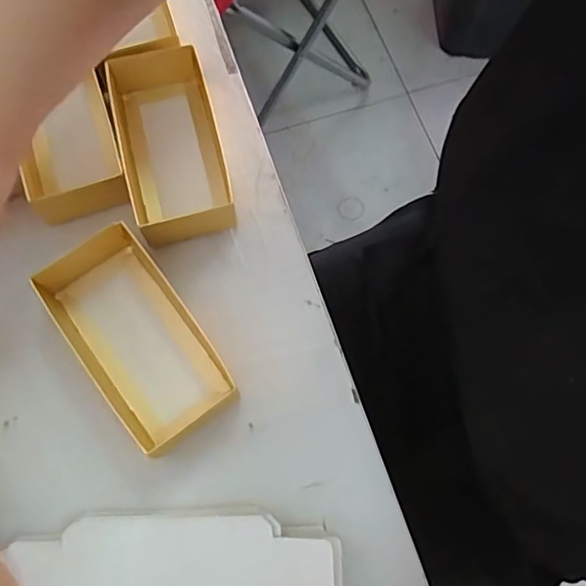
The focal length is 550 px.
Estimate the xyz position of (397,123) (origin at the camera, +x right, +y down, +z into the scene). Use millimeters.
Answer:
(227, -370, 1204)

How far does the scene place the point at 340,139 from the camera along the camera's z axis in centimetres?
120.6

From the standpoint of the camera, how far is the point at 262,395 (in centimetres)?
30.7

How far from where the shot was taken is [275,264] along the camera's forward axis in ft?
1.10

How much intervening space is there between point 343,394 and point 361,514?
2.48 inches

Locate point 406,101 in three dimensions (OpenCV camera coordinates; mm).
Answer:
(249, -422, 1214)

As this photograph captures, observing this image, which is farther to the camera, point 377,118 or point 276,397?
point 377,118

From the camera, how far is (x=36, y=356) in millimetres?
313

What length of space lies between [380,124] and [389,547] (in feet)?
3.50

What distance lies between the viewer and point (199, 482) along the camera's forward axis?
29.1 centimetres

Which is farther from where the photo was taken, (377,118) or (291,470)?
(377,118)

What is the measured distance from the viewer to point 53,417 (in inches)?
12.01

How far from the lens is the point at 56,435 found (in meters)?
0.30

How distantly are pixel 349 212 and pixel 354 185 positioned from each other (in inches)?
2.45

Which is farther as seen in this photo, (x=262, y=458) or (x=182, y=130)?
(x=182, y=130)

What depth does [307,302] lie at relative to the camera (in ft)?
1.07

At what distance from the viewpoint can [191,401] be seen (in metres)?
0.30

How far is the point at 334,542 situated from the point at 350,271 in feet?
0.98

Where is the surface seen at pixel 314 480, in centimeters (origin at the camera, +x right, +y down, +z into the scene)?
(1.2, 10.0, 29.5)

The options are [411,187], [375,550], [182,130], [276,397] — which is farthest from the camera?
[411,187]

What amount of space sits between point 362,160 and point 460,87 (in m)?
0.29

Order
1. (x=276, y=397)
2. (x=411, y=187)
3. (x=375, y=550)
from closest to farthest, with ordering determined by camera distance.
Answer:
(x=375, y=550) < (x=276, y=397) < (x=411, y=187)

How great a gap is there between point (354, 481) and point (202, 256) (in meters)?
0.15
